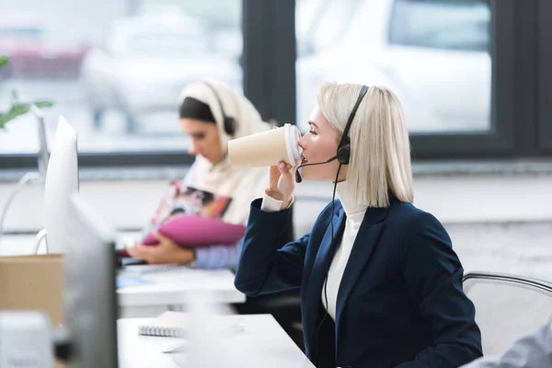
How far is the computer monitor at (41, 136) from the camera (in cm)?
420.0
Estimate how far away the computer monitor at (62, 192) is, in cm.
305.5
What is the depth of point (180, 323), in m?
3.325
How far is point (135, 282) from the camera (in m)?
4.038
